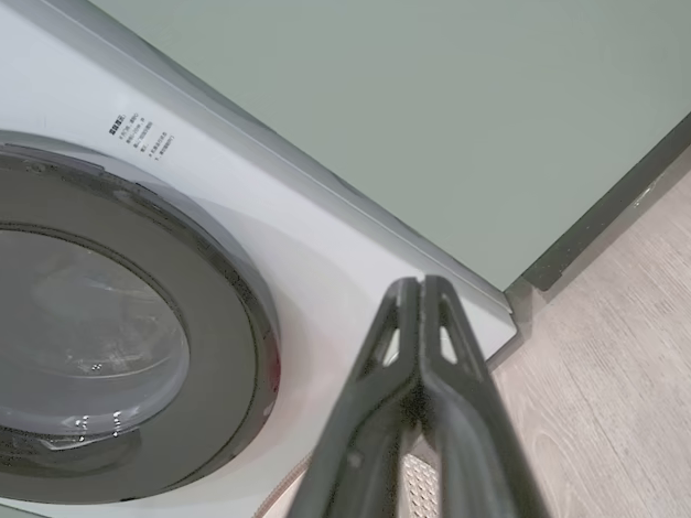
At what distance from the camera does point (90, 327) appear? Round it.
roughly 69 cm
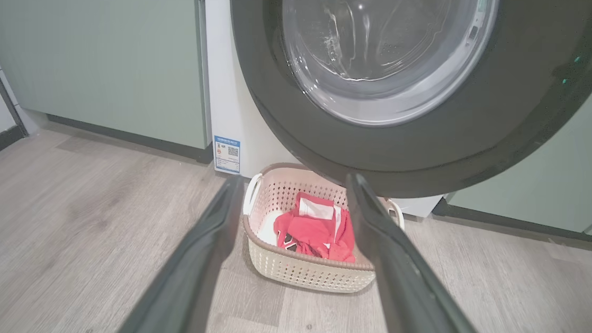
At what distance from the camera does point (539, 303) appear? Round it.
roughly 60 cm
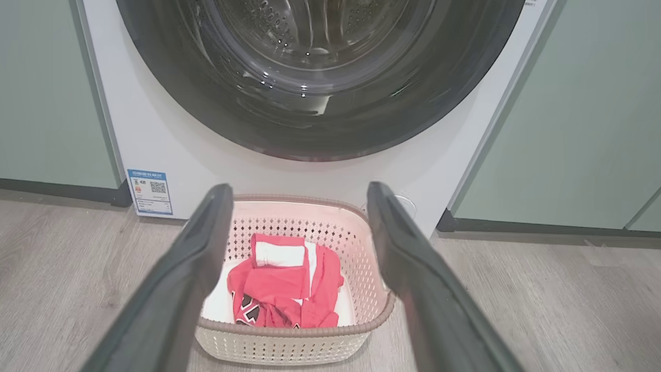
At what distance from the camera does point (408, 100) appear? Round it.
roughly 50 cm
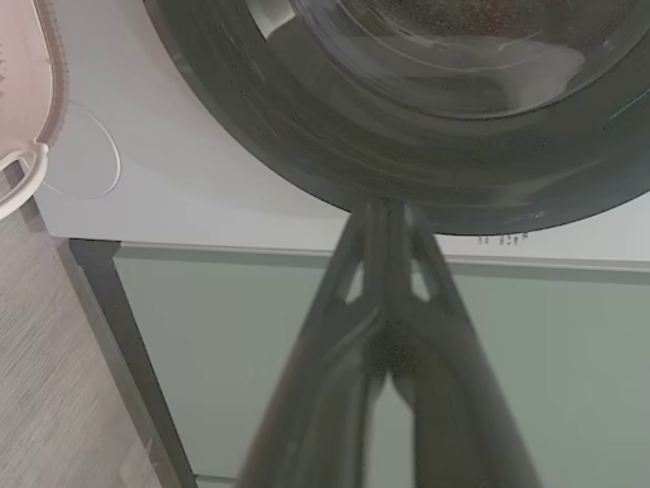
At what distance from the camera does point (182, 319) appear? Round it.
roughly 79 cm
